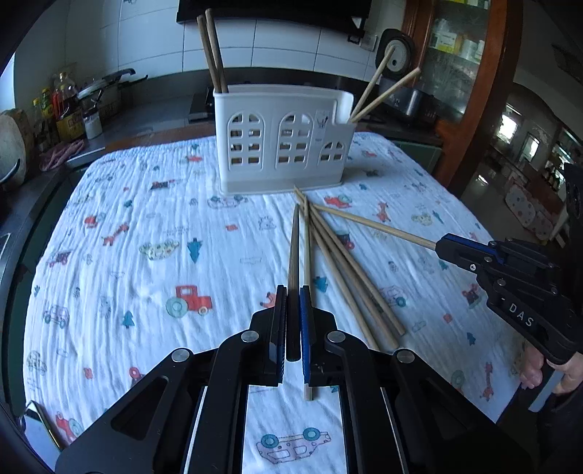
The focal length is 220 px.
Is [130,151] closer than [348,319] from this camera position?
No

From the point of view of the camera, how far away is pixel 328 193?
13.08 inches

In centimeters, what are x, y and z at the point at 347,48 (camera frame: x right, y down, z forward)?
(28.6, -100.7, 87.1)

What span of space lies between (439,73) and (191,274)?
1.423 metres

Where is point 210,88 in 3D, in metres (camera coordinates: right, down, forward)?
(-0.307, -0.543, 0.659)

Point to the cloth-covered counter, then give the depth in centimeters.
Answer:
(127, 255), 20.8 centimeters

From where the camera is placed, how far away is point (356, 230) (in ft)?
0.920

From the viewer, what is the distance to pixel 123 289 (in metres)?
0.179

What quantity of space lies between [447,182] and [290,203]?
3.411ft

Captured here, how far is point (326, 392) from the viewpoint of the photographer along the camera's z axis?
0.148 meters

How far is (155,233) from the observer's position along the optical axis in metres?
0.237

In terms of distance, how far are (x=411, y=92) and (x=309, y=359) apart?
3.618ft

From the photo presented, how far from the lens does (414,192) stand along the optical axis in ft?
1.266

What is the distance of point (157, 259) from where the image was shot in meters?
0.212

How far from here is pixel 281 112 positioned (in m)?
0.233

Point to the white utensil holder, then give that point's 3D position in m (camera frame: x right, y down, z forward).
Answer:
(282, 140), at (-0.014, -0.118, 0.262)

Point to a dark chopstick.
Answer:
[293,248]

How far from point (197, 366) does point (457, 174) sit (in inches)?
49.44

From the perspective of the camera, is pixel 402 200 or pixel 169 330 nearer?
pixel 169 330

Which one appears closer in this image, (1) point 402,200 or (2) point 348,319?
(2) point 348,319
